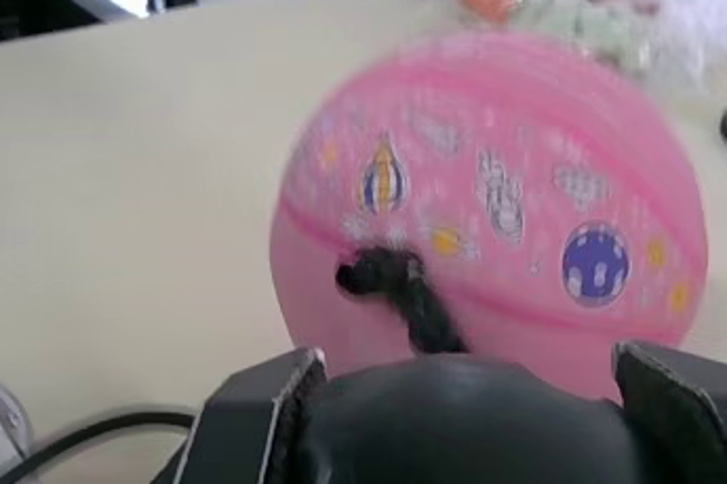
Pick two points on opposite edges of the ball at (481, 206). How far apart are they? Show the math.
Real size ≈ 15.5 cm
Opposite edges: (281, 190), (705, 226)
Apparent size = √((705 - 281)² + (226 - 190)²) = 426 px
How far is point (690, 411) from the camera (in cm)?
7.3
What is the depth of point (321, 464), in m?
0.070
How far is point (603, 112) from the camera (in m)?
0.285
